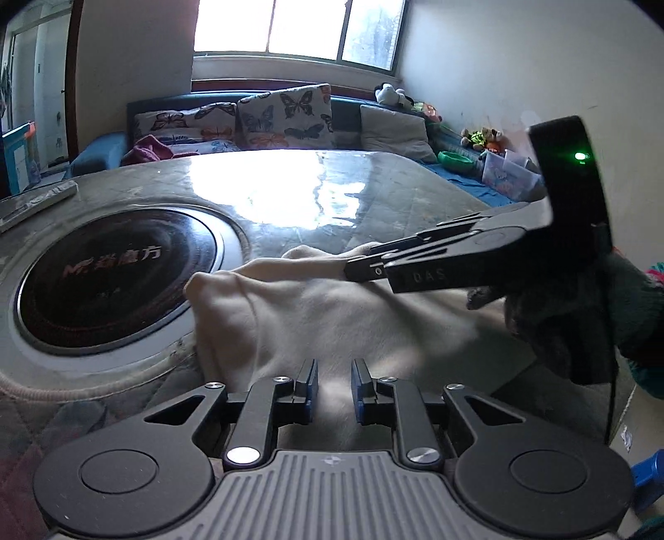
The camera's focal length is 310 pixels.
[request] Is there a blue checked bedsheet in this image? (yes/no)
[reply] No
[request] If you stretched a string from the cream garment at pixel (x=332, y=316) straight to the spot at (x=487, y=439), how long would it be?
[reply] 13.7 cm
